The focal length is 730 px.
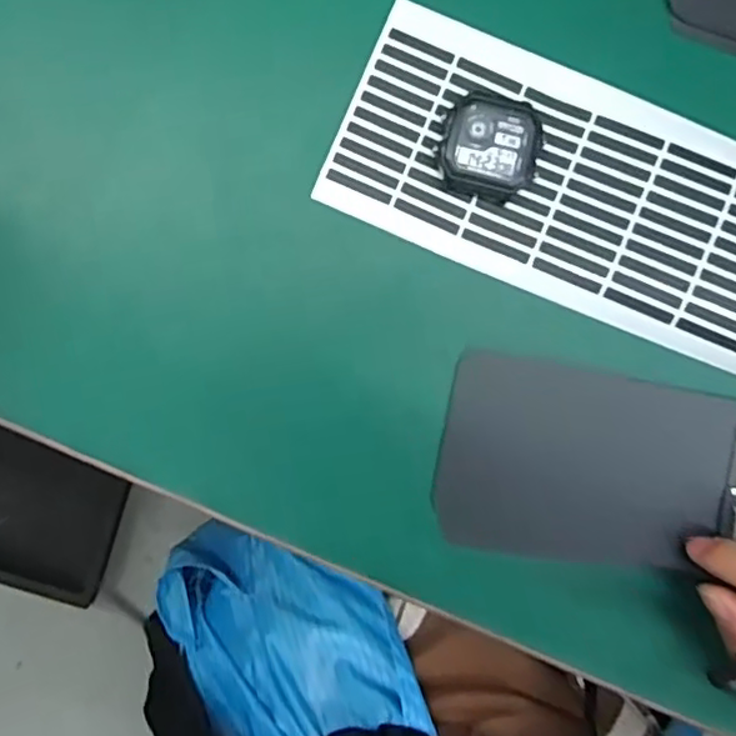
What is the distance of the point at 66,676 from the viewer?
41.70 inches

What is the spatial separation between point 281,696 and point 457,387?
0.25 m

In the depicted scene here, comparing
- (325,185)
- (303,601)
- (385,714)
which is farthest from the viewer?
(303,601)

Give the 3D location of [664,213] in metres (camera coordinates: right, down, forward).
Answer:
(0.122, -0.065, 0.311)

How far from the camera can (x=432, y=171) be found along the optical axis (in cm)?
30.8

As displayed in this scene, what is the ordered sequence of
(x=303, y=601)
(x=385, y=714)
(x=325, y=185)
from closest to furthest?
(x=325, y=185), (x=385, y=714), (x=303, y=601)

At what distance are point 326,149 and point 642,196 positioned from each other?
134 mm

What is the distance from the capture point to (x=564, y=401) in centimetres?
32.7

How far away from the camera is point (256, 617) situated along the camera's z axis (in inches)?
19.83

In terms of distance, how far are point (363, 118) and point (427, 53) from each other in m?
0.04

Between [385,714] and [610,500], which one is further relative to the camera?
[385,714]

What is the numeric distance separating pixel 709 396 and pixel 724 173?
0.09 m

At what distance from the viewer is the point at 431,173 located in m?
0.31

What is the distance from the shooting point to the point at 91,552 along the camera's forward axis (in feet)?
3.18

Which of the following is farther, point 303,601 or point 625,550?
point 303,601

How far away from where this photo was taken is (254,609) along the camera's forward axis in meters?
0.51

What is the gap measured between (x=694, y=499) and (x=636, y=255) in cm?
10.3

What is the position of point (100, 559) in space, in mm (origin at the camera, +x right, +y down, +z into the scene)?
(-354, 248, 972)

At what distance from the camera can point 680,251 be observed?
1.024ft

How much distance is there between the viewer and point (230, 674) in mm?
491

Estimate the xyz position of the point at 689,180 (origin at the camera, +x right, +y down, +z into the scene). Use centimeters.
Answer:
(13.2, -7.9, 31.1)

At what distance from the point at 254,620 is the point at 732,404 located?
1.077 feet

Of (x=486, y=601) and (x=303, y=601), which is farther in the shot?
(x=303, y=601)
